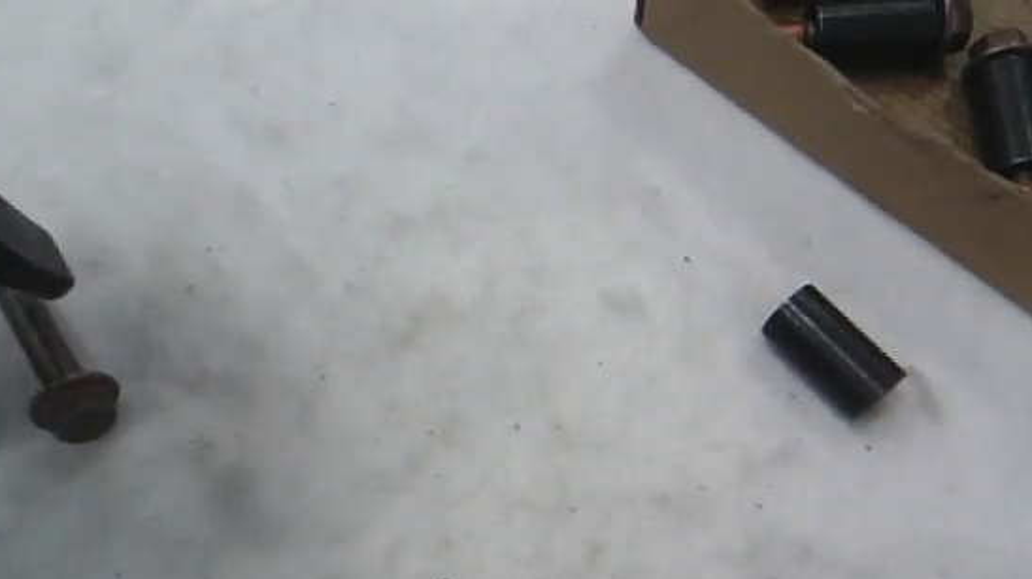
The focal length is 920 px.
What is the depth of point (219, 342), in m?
0.247
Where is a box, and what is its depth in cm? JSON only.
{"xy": [853, 142], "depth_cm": 24.4}
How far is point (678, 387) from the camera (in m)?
0.244
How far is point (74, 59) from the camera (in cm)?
27.5
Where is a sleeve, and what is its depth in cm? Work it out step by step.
Position in the image: (834, 351)
Endpoints: (779, 305), (879, 399)
Apparent size = sqrt((879 - 779)^2 + (399 - 305)^2) = 137 px
Physical size ≈ 3.4 cm
Depth = focal length * physical size / apparent size = 920 * 3.4 / 137 = 22.8 cm
